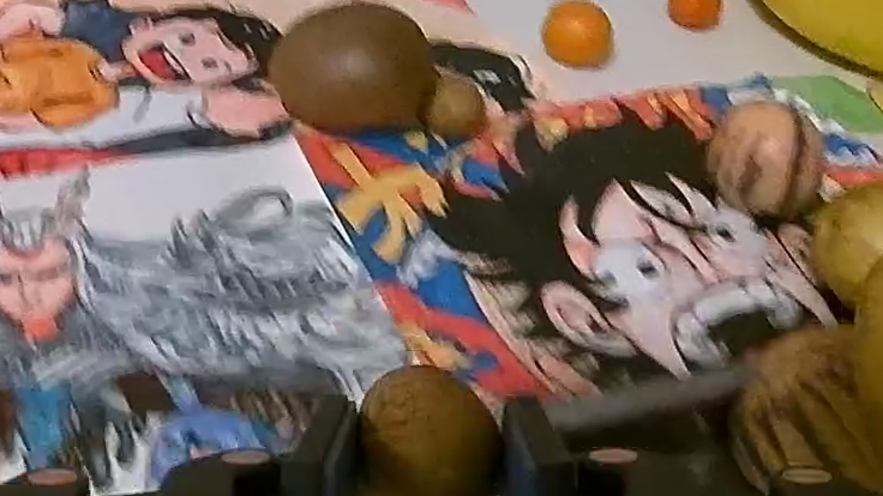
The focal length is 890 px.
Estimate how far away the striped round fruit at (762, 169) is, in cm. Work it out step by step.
Actual size ≈ 4.8 cm
Opposite edges: (751, 214), (780, 102)
Size in the image = √((780 - 751)² + (214 - 102)²) = 116 px
Distance from the camera = focal length · actual size / size in the image = 890 · 4.8 / 116 = 36.8 cm
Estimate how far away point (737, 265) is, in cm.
33.2
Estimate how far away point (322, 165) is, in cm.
34.2
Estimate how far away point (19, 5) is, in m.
0.411
